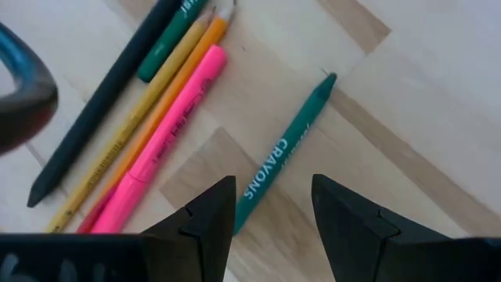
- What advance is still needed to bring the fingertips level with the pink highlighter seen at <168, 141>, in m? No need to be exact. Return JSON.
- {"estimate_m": 0.02}
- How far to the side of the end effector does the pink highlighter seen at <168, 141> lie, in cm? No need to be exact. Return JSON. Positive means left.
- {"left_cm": 5}
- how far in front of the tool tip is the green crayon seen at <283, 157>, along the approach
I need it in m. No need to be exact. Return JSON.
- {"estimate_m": 0.01}
